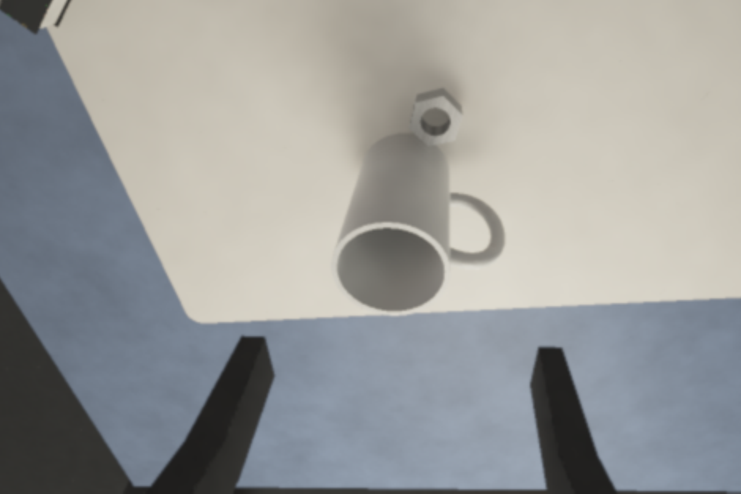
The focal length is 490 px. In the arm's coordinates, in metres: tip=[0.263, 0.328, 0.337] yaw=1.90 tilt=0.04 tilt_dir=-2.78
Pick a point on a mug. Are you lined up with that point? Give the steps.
Mug: at (401, 256)
Going straight down, the gripper lands at: (431, 65)
Error right in the picture ≈ -0.016 m
Error up in the picture ≈ -0.111 m
Picture right, in the arm's axes = (cos(yaw), sin(yaw)) = (cos(1.90), sin(1.90)) = (-0.323, 0.946)
Picture up, in the arm's axes = (-sin(yaw), cos(yaw)) = (-0.946, -0.323)
Move = error right * picture right + error up * picture up = -0.016 * (-0.323, 0.946) + (-0.111) * (-0.946, -0.323) = (0.110, 0.021) m
Goal = tip + move = (0.263, 0.328) + (0.110, 0.021) = (0.373, 0.349) m
Distance to move = sqrt(0.110^2 + 0.021^2) = 0.112 m
Lined up (within 0.02 m)? 0.112 >= 0.02, so no
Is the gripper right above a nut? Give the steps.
Nut: at (431, 131)
Going straight down, the gripper lands at: (431, 65)
Error right in the picture ≈ 0.002 m
Error up in the picture ≈ -0.042 m
Picture right, in the arm's axes = (cos(yaw), sin(yaw)) = (cos(1.90), sin(1.90)) = (-0.323, 0.946)
Picture up, in the arm's axes = (-sin(yaw), cos(yaw)) = (-0.946, -0.323)
Move = error right * picture right + error up * picture up = 0.002 * (-0.323, 0.946) + (-0.042) * (-0.946, -0.323) = (0.039, 0.015) m
Goal = tip + move = (0.263, 0.328) + (0.039, 0.015) = (0.302, 0.343) m
Distance to move = sqrt(0.039^2 + 0.015^2) = 0.042 m
Lined up (within 0.02 m)? 0.042 >= 0.02, so no
